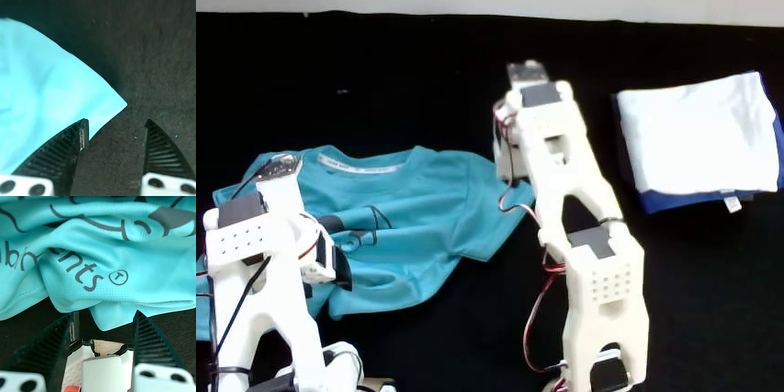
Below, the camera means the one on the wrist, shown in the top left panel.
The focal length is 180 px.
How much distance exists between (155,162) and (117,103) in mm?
61

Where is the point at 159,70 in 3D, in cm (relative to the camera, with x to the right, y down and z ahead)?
(4.7, -2.1, 14.2)

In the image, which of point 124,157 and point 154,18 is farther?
point 124,157

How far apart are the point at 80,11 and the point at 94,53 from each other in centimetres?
3.0

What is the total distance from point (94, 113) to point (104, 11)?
73 mm

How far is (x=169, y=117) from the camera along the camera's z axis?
159mm

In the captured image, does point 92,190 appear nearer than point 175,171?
No

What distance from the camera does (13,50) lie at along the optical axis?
13.9 cm

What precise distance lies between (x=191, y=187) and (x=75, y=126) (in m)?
0.076

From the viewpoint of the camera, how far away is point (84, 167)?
0.187 metres

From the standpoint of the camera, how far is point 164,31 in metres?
0.129

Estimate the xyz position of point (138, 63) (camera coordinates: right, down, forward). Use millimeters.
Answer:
(31, -26, 140)

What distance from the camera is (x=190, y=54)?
135 millimetres

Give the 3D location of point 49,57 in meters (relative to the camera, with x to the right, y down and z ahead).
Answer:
(-0.035, -0.029, 0.135)

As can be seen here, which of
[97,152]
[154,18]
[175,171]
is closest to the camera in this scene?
[175,171]

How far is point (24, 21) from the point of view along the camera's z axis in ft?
0.435

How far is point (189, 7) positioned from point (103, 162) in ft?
0.490

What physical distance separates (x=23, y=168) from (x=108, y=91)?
0.258 ft

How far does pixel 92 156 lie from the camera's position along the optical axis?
18.1 centimetres

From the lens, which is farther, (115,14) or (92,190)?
(92,190)

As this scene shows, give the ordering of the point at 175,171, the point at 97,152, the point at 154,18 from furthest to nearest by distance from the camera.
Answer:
the point at 97,152
the point at 154,18
the point at 175,171

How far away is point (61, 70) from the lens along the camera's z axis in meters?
0.137

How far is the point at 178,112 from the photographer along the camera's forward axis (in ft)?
0.514
